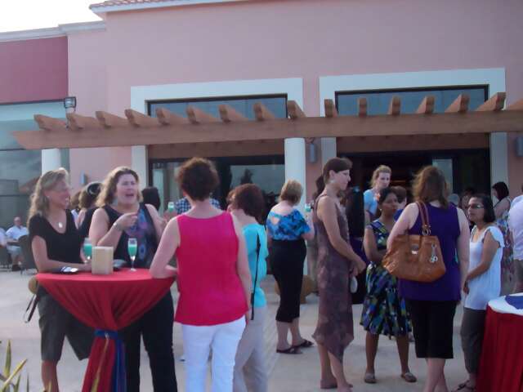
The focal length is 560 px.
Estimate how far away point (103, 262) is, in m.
2.925
